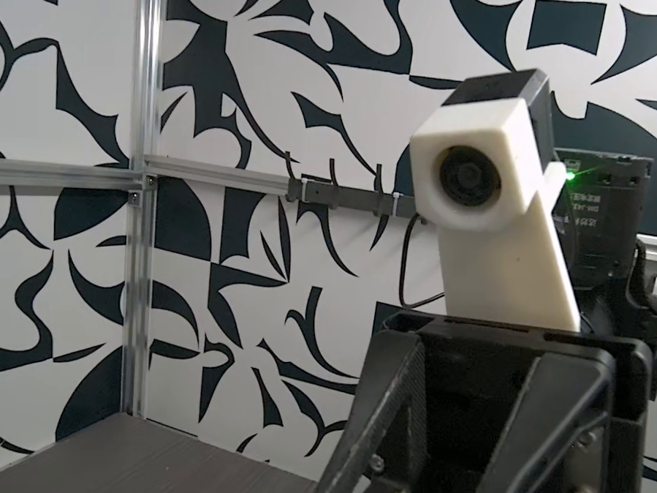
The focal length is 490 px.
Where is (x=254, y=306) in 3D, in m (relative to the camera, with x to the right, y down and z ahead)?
(-0.126, 0.105, 0.905)

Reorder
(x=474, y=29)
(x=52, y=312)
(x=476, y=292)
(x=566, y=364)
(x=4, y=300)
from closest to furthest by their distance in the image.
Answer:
(x=566, y=364), (x=476, y=292), (x=474, y=29), (x=4, y=300), (x=52, y=312)

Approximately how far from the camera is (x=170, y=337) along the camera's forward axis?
3.226 ft

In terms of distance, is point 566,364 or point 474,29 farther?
point 474,29

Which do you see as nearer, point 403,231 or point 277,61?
point 403,231

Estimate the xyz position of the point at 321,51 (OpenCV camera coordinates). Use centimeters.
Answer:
(-0.3, -28.7, 82.4)

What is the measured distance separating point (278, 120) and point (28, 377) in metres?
0.557

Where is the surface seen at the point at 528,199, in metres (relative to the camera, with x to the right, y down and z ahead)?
(0.058, -0.012, 0.136)

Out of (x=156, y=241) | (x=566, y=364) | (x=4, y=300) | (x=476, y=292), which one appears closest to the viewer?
(x=566, y=364)

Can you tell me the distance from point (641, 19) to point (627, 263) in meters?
0.584

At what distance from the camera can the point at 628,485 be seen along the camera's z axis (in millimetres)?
143

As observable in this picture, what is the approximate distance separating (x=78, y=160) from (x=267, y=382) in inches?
18.27

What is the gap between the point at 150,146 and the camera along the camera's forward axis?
3.144 feet

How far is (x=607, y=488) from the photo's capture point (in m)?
0.146

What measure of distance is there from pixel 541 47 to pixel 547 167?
62.6 centimetres

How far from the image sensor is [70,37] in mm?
822

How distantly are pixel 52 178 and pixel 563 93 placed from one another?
0.759 metres

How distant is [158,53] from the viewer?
94.7 cm

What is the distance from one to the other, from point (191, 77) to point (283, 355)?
48.6 centimetres

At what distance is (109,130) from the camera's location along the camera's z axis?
0.908 m

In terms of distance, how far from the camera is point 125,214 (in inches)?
37.83

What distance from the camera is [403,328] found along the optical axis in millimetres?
197

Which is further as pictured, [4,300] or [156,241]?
[156,241]
